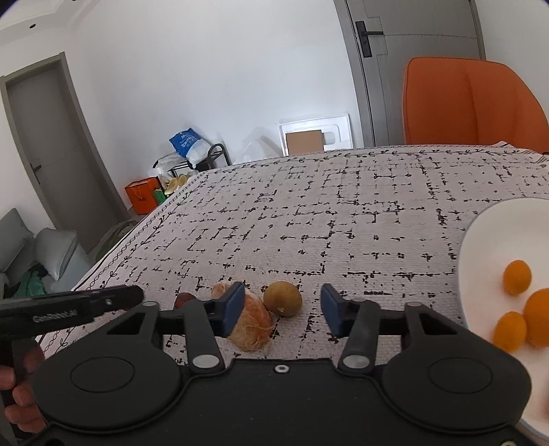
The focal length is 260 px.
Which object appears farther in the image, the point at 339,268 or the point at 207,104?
the point at 207,104

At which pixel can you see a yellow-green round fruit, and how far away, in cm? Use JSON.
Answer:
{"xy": [282, 297], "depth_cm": 17.2}

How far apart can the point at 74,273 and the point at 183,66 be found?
1598mm

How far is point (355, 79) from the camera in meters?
1.297

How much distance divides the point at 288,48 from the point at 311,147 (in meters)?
0.676

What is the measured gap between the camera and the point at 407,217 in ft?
0.749

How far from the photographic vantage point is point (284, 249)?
0.237m

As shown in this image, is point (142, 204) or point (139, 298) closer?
point (139, 298)

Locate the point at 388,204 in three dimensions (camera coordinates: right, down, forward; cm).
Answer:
(11.3, -2.4, 25.6)

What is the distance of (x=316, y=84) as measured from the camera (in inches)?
55.09

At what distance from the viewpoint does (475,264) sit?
0.130m

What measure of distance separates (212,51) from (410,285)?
6.079 ft

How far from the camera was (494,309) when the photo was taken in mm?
119

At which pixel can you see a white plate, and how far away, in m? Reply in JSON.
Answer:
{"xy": [480, 246], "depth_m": 0.139}

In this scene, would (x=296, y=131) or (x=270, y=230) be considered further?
(x=296, y=131)

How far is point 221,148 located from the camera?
5.982ft

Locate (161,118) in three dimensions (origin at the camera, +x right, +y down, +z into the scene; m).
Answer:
(-1.001, -0.905, 1.828)

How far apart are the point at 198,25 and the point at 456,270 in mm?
1972

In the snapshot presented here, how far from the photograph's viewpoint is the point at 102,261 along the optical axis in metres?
0.322
